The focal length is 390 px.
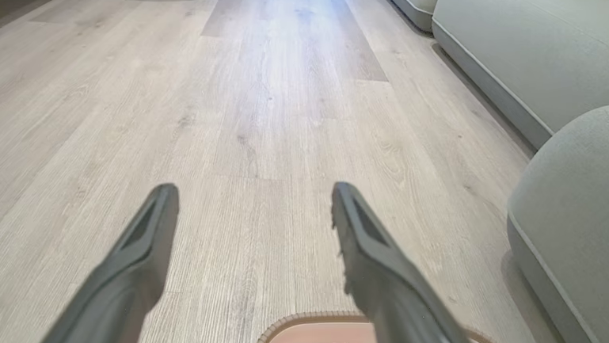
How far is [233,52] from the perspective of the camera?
4.766 ft

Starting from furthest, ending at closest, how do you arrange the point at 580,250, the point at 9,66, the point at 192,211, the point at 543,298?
the point at 9,66
the point at 192,211
the point at 543,298
the point at 580,250

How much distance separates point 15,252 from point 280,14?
1646 millimetres

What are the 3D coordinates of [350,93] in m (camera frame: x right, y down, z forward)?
(0.149, -0.260, 1.297)

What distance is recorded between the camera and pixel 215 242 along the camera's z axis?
716 mm

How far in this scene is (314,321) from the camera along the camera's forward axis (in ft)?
1.513

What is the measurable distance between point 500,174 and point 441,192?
0.668 ft

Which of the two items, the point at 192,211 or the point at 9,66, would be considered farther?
the point at 9,66

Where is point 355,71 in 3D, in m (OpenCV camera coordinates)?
(0.187, -0.374, 1.447)

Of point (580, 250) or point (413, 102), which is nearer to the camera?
point (580, 250)

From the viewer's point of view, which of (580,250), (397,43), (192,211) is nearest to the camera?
(580,250)

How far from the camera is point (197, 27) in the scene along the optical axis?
5.328ft

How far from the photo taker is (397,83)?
4.622 feet

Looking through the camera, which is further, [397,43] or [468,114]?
[397,43]

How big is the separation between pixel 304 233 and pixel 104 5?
163.5 centimetres

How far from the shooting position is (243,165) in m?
0.914

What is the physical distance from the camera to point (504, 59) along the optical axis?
1.202m

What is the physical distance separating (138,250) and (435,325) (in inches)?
2.54

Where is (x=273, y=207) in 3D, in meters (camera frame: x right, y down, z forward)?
(-0.067, 0.075, 0.815)

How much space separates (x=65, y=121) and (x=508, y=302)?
42.11 inches

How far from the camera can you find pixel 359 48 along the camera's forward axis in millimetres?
1649

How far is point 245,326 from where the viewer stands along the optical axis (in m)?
0.602

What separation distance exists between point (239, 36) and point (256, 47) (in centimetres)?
12.6
